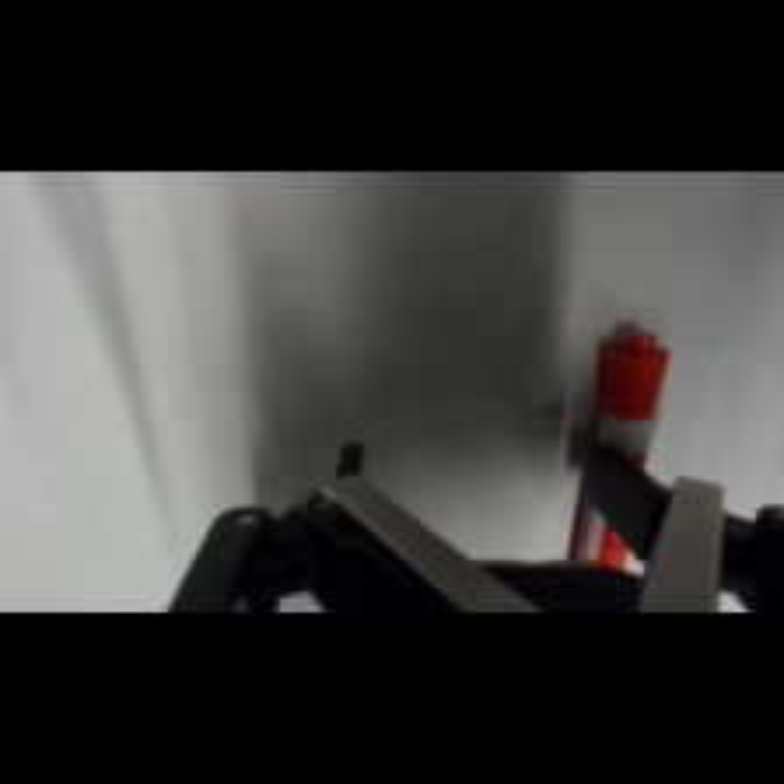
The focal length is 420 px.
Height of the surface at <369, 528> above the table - 7 cm
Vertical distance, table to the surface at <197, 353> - 0 cm
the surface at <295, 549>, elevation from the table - 6 cm
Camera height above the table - 15 cm
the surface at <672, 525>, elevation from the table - 7 cm
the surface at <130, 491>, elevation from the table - 0 cm
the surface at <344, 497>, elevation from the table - 6 cm
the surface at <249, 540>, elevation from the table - 7 cm
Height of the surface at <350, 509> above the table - 6 cm
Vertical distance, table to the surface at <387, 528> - 7 cm
